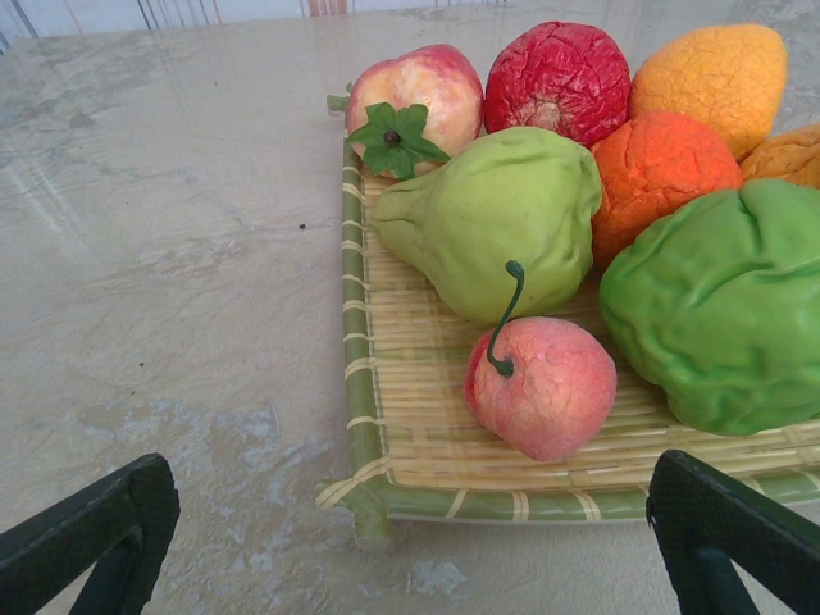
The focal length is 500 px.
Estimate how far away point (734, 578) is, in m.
0.079
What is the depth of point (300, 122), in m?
0.296
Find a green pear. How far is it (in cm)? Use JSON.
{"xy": [493, 218], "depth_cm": 14.4}
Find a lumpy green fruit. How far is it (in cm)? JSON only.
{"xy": [718, 301], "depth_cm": 12.1}
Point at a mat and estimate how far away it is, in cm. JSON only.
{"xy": [423, 423], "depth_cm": 15.8}
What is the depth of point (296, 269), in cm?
22.1
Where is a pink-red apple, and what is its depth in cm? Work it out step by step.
Pixel: (541, 385)
Opposite edges: (481, 338), (602, 427)
Size in the image = sqrt((602 - 481)**2 + (427 - 338)**2) = 150 px
Real size ~ 4.2 cm
Distance = focal length * real size / size in the image = 500 * 4.2 / 150 = 14.0 cm
